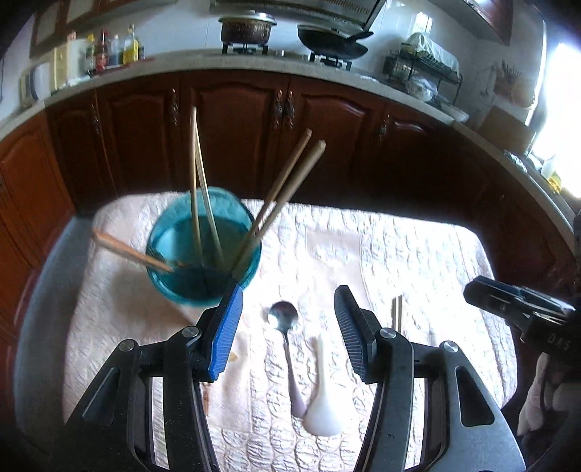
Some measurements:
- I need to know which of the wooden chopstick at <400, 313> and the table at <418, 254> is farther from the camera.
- the table
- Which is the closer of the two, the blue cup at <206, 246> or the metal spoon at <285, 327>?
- the blue cup
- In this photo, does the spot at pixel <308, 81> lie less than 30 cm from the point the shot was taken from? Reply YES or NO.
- NO
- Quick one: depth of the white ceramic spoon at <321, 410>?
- roughly 21.1 cm
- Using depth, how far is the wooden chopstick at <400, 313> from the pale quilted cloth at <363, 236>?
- roughly 15.2 cm
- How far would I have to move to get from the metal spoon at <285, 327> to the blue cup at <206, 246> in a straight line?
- roughly 15.0 cm
